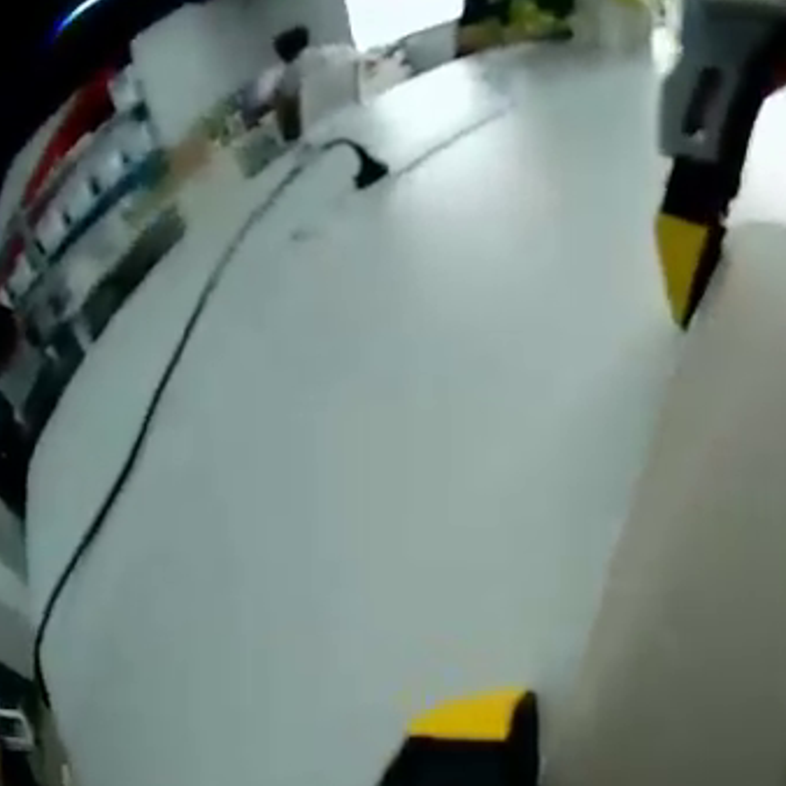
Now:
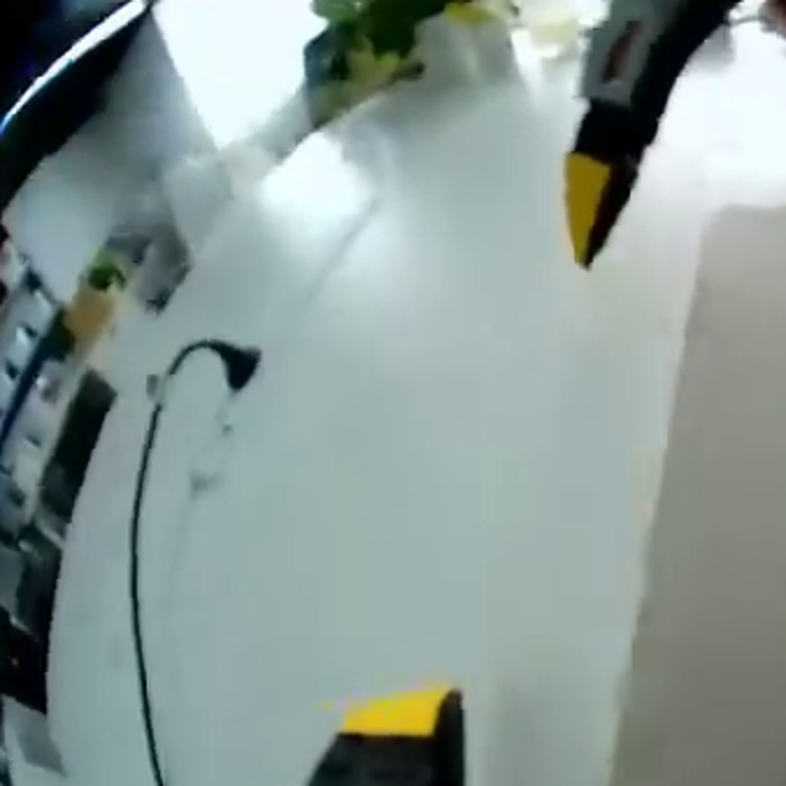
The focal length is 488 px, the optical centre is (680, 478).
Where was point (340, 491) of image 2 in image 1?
[428, 240]
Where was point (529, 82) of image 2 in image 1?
[657, 68]
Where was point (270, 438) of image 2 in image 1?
[378, 215]
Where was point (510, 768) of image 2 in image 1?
[473, 385]
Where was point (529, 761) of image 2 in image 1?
[490, 381]
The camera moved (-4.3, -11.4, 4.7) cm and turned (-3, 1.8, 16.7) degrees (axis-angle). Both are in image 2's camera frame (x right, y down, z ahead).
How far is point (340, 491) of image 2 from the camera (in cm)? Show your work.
Same point in image 1: (428, 240)
Lens distortion: too large to triangulate
Depth ≈ 18.8 cm
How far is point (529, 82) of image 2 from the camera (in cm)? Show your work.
Same point in image 1: (657, 68)
Lens distortion: too large to triangulate
Depth ≈ 42.4 cm
